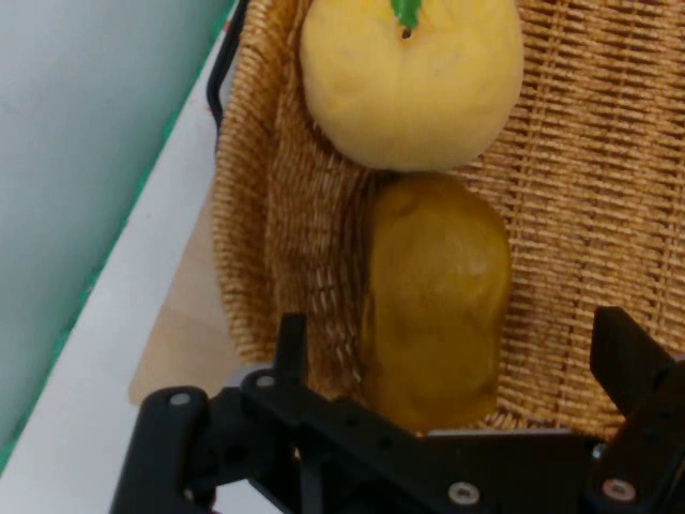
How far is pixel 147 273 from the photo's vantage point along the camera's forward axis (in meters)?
0.30

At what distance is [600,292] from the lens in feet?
0.83

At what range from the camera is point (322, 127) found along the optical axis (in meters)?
0.23

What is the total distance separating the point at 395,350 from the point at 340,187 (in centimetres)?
8.1

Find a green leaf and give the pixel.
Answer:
(407,11)

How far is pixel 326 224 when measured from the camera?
261 mm

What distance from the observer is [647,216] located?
254 millimetres

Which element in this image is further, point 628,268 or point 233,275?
point 628,268

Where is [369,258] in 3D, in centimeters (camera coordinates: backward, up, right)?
(-22.8, -0.1, 0.9)

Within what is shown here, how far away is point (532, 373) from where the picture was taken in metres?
0.25

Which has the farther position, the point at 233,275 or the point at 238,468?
the point at 233,275

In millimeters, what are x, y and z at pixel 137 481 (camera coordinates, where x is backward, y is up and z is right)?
(-104, -36, -33)

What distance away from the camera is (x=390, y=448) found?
0.11 metres

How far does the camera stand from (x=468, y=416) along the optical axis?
0.22m

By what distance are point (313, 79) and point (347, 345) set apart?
103 mm

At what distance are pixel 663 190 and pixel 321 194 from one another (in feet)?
0.44

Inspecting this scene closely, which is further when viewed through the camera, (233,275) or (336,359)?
(336,359)

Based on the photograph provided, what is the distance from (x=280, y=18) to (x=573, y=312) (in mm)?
154
